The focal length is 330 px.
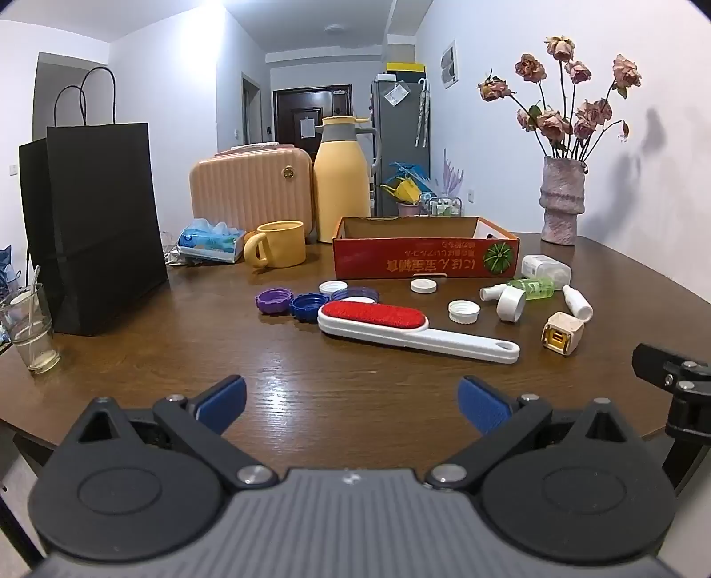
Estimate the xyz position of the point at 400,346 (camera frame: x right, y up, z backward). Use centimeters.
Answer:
(5.2, -5.5, -36.1)

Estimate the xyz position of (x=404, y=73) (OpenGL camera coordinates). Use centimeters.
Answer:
(53.1, 232.6, -287.1)

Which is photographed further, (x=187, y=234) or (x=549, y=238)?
(x=549, y=238)

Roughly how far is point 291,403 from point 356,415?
6.1cm

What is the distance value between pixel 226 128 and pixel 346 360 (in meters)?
3.26

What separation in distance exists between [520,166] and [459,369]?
145.3cm

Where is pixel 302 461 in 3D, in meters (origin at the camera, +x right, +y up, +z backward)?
(-0.038, -0.123, -0.225)

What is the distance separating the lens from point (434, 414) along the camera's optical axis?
26.7 cm

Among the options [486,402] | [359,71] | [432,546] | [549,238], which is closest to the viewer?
[432,546]

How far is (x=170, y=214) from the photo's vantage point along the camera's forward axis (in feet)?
9.25

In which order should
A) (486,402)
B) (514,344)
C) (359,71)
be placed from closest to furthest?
(486,402) < (514,344) < (359,71)

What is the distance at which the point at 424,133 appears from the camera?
9.951ft

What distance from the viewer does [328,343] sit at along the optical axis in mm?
383

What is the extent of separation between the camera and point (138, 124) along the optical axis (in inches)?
18.48

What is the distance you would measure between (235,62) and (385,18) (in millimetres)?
1791

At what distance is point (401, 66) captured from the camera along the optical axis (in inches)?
113.06

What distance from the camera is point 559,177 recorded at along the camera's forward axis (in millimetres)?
722

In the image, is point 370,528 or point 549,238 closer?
point 370,528

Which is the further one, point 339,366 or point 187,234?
point 187,234

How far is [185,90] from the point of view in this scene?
2.36m

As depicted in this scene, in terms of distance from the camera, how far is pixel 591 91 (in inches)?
28.48

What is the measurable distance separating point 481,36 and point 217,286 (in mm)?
2056

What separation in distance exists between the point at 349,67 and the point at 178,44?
2.75 metres
